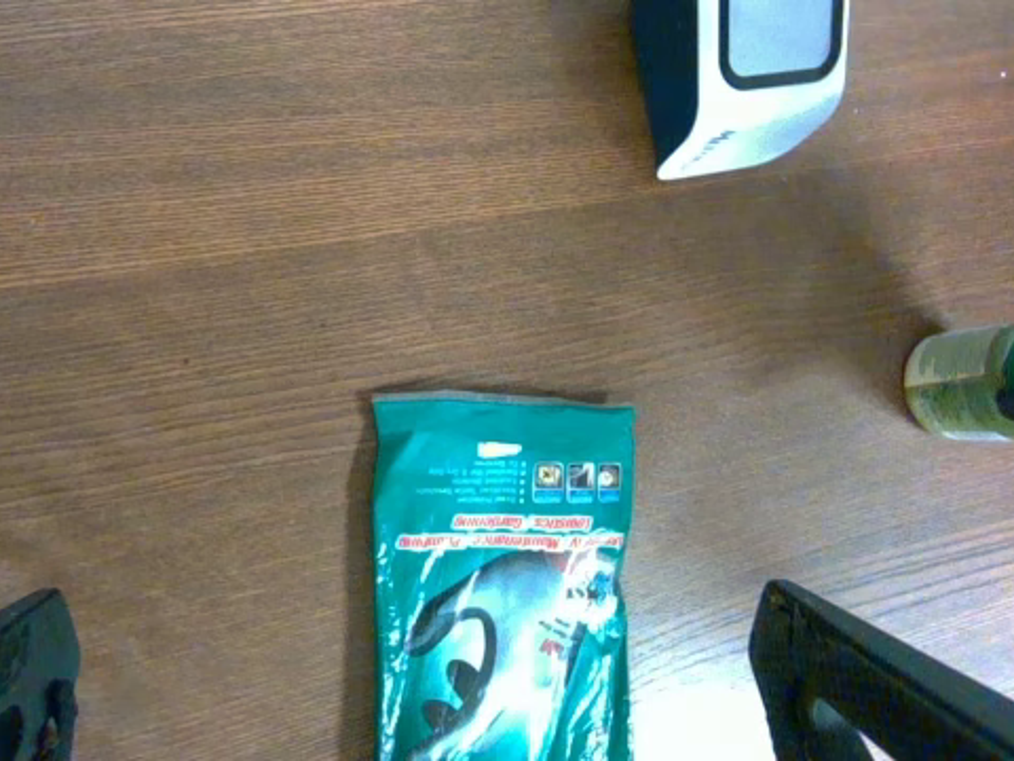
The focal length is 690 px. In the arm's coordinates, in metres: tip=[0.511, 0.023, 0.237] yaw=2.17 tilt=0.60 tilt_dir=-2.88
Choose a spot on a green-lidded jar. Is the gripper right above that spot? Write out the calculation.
Green-lidded jar: at (996, 379)
Going straight down, the gripper lands at: (303, 498)
Offset right in the image ≈ 0.362 m
Offset up in the image ≈ 0.065 m
Image right, in the arm's axes = (cos(yaw), sin(yaw)) = (cos(2.17), sin(2.17)) = (-0.564, 0.826)
Image up, in the arm's axes = (-sin(yaw), cos(yaw)) = (-0.826, -0.564)
Move = offset right × image right + offset up × image up = 0.362 × (-0.564, 0.826) + 0.065 × (-0.826, -0.564) = (-0.258, 0.262) m
Goal = tip + move = (0.511, 0.023) + (-0.258, 0.262) = (0.253, 0.285) m
Distance to move = √((-0.258)² + 0.262²) = 0.368 m
Lined up (within 0.02 m)? 0.368 ≥ 0.02, so no
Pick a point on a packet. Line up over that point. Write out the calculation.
Packet: at (503, 468)
Going straight down, the gripper lands at: (303, 498)
Offset right in the image ≈ 0.096 m
Offset up in the image ≈ 0.015 m
Image right, in the arm's axes = (cos(yaw), sin(yaw)) = (cos(2.17), sin(2.17)) = (-0.564, 0.826)
Image up, in the arm's axes = (-sin(yaw), cos(yaw)) = (-0.826, -0.564)
Move = offset right × image right + offset up × image up = 0.096 × (-0.564, 0.826) + 0.015 × (-0.826, -0.564) = (-0.067, 0.071) m
Goal = tip + move = (0.511, 0.023) + (-0.067, 0.071) = (0.444, 0.094) m
Distance to move = √((-0.067)² + 0.071²) = 0.098 m
Lined up before moving (within 0.02 m)? 0.098 ≥ 0.02, so no
